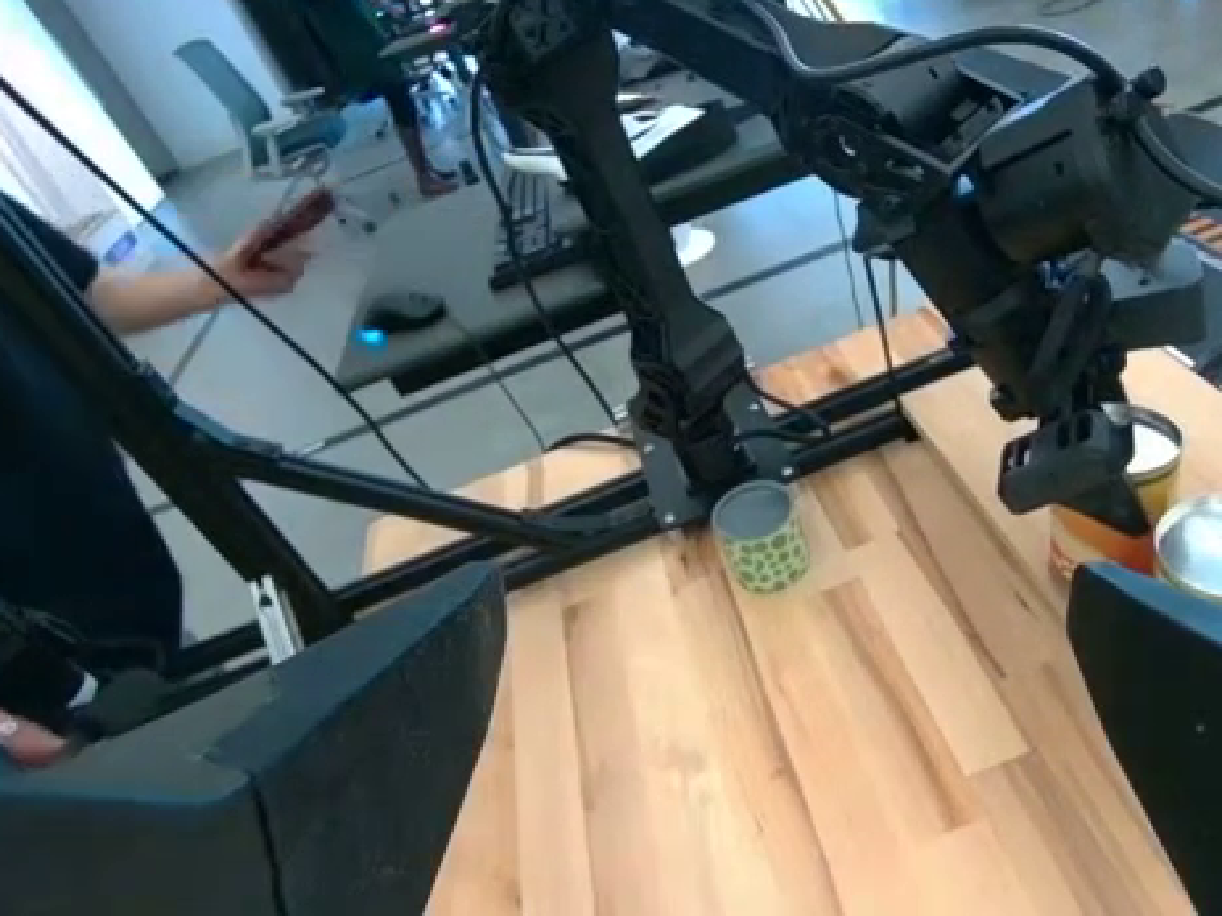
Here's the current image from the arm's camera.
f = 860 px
[request] Find the true width of the green dotted can seen at (758, 531).
[A] 8.6 cm
[B] 12.5 cm
[C] 5.9 cm
[D] 4.0 cm
[reply] C
[request] Which has more distance from the camera: the carried can seen at (1086, 542) or the green dotted can seen at (758, 531)?
[A] the green dotted can
[B] the carried can
[reply] A
[request] How big is the green dotted can seen at (758, 531) along its longest side?
[A] 8.5 cm
[B] 15.5 cm
[C] 4.7 cm
[reply] A
